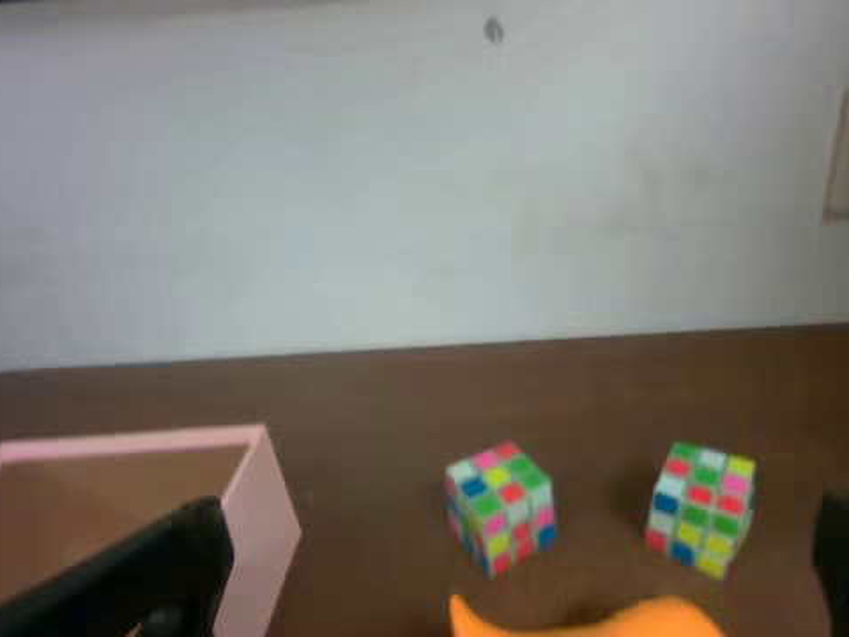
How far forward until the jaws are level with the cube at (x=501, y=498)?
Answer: 8.8 in
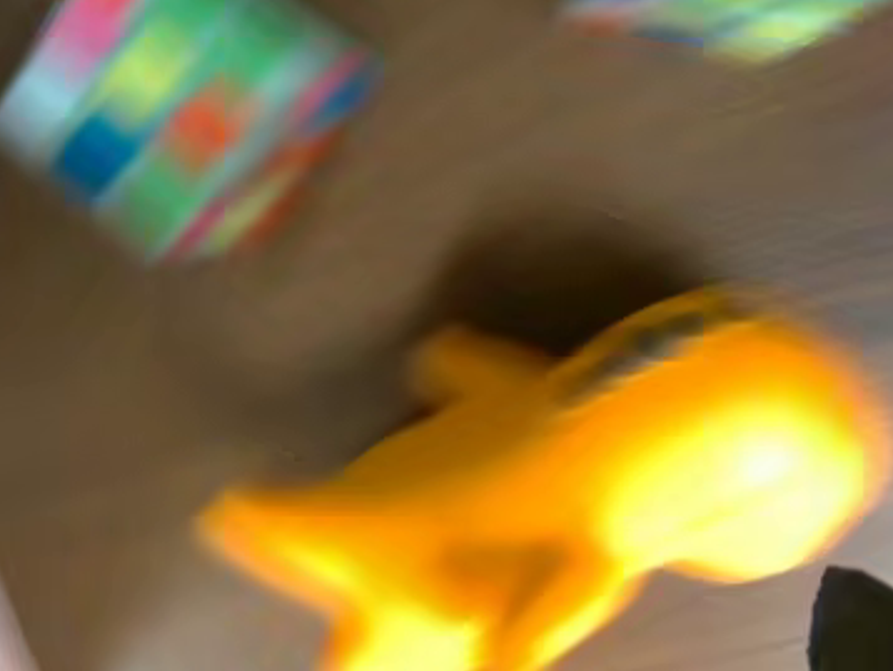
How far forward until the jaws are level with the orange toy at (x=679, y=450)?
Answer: 2.9 in
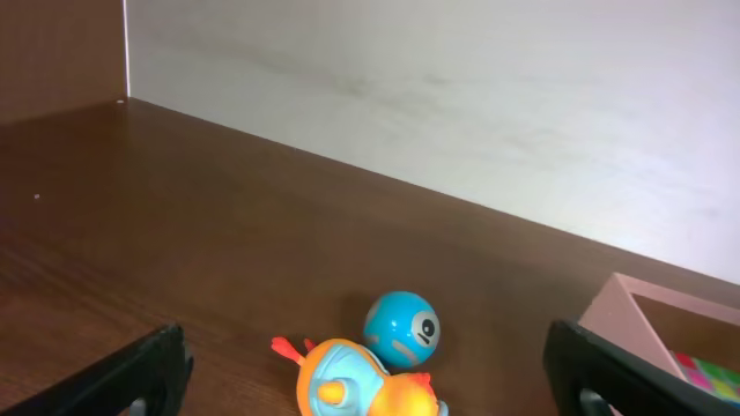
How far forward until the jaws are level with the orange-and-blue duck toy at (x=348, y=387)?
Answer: 3.2 in
